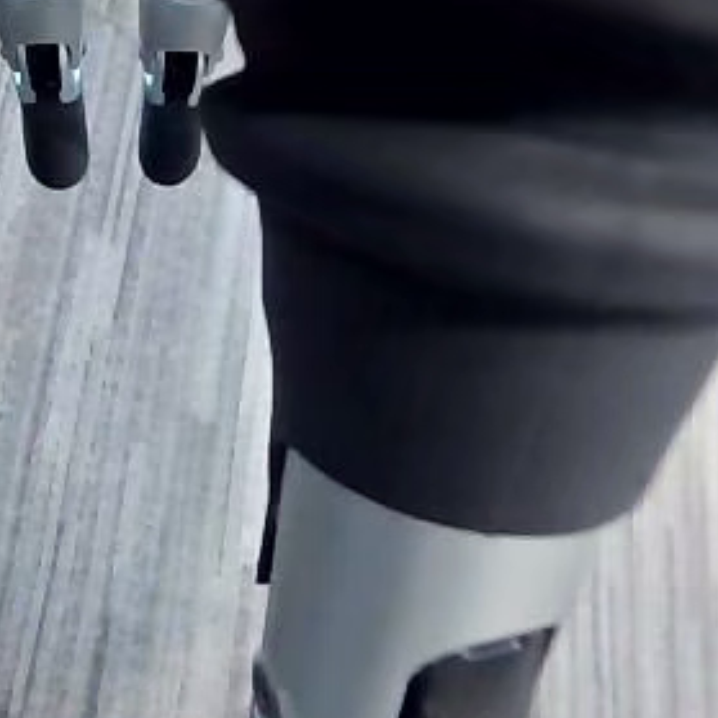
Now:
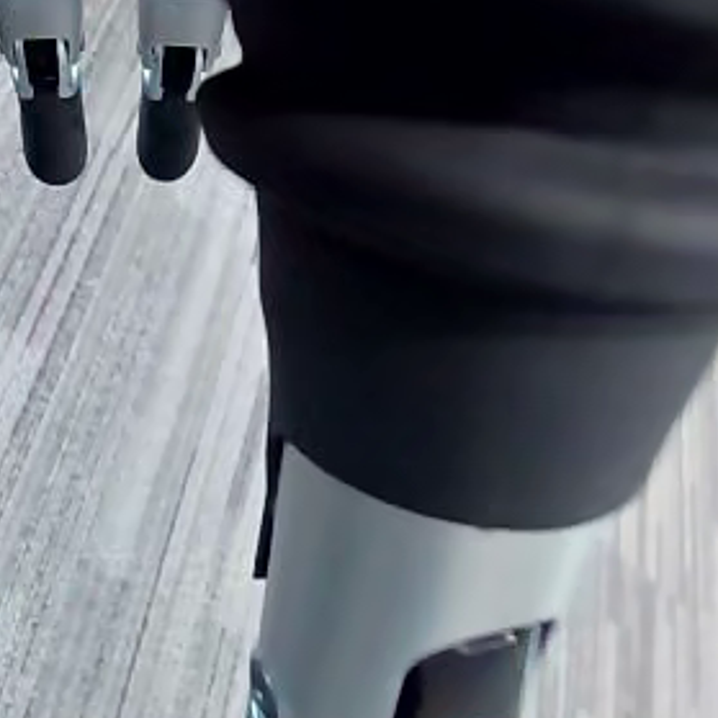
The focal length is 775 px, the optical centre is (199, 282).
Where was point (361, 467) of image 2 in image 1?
on the gripper
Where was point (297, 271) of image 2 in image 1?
on the gripper
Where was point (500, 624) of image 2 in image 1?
on the gripper
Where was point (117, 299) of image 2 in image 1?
[172, 201]
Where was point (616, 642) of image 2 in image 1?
hidden
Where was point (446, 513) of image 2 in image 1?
on the gripper
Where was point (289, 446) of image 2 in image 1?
on the gripper
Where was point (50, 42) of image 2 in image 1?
on the gripper
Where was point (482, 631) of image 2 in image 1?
on the gripper
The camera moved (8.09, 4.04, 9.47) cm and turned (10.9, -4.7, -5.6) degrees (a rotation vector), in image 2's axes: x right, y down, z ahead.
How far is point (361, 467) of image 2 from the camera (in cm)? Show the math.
Same point in image 1: it moves with the camera, so can't triangulate
Depth by eye ≈ 6.1 cm
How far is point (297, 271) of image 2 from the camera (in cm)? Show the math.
Same point in image 1: it moves with the camera, so can't triangulate
Depth by eye ≈ 6.1 cm
